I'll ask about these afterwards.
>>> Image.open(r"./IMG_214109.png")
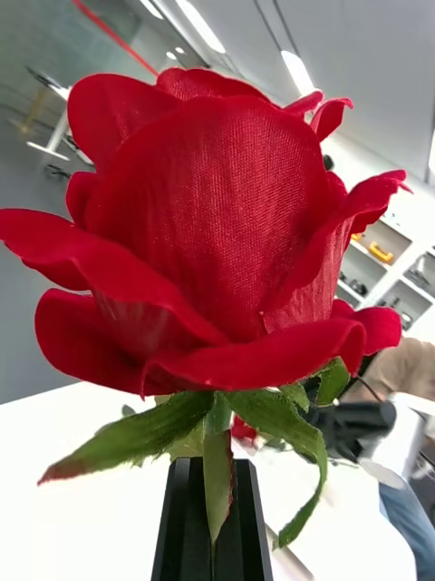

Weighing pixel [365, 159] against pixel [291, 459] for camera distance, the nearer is pixel [291, 459].
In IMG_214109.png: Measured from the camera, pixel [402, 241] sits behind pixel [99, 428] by 4.56 meters.
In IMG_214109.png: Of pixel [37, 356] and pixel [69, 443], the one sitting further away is pixel [37, 356].
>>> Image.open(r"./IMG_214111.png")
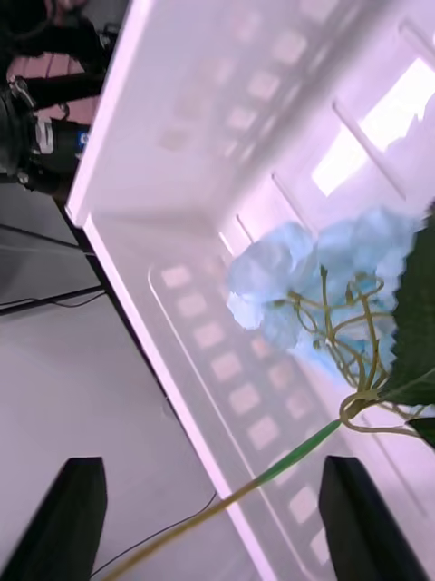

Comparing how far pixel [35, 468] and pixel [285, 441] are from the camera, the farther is pixel [35, 468].
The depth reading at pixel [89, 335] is 1.85 meters.
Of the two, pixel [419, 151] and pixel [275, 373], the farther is pixel [275, 373].
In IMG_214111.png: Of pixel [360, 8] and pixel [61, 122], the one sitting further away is pixel [61, 122].
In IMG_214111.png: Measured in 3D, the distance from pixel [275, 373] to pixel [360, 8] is 0.23 meters.
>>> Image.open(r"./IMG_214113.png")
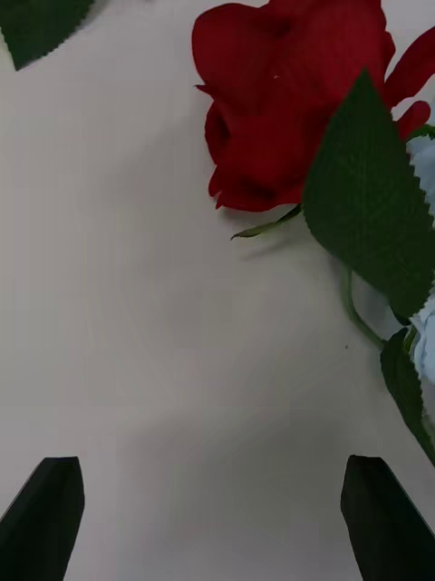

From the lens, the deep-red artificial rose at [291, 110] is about 0.11 meters away.
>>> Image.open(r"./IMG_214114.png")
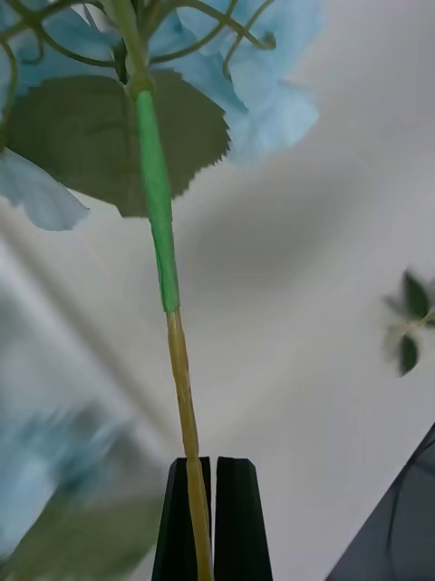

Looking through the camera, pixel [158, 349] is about 0.33 meters away.
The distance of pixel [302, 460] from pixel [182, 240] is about 0.25 meters.
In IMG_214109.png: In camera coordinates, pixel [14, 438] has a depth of 0.49 meters.
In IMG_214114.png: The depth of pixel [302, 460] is 0.36 meters.
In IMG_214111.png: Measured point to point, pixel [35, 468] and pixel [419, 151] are 1.68 meters apart.
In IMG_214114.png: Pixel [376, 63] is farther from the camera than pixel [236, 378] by 0.06 meters.
